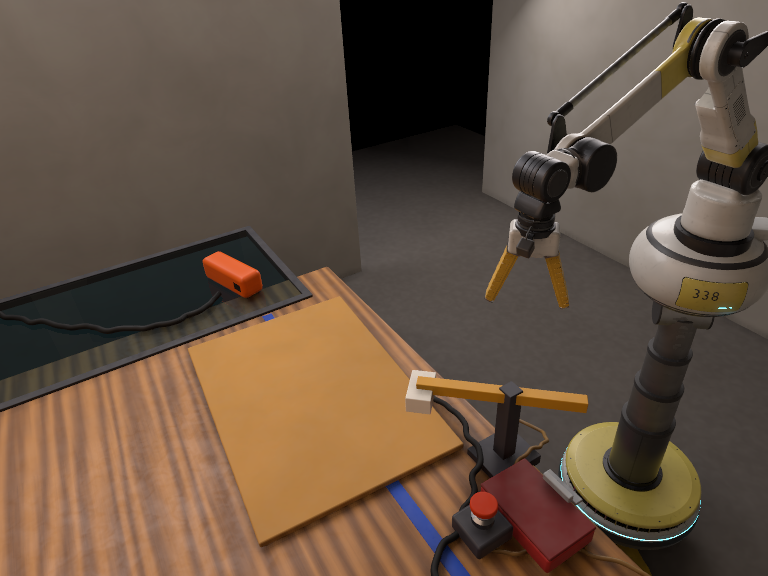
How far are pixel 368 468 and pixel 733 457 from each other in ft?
5.82

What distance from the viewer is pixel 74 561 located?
1.23 meters

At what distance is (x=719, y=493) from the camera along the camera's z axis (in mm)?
2160

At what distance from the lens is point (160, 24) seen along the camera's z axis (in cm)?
237.2

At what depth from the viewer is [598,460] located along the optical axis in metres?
1.99

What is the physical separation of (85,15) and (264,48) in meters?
0.76

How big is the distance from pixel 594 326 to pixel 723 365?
2.070 ft

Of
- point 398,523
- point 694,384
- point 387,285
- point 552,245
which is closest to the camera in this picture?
point 552,245

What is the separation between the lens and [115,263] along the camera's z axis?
2.75 meters

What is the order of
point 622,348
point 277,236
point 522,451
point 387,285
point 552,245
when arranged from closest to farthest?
1. point 552,245
2. point 522,451
3. point 622,348
4. point 277,236
5. point 387,285

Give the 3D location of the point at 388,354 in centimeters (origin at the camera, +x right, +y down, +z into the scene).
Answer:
(1.4, 20.8, 172.1)

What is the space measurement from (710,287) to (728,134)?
0.37 metres

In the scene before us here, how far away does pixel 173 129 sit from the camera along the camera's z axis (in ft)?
8.53

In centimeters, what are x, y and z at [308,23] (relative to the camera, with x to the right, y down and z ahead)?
(-37.0, -129.6, 270.0)

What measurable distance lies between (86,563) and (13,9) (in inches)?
79.84

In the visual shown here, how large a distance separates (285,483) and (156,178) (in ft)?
6.11

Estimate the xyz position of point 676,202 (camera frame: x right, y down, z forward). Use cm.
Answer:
(163.2, -47.7, 307.5)

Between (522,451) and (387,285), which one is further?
(387,285)

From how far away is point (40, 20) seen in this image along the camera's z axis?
7.065ft

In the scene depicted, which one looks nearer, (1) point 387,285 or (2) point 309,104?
(2) point 309,104

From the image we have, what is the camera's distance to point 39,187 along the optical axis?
95.19 inches

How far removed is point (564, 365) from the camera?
2.80 meters
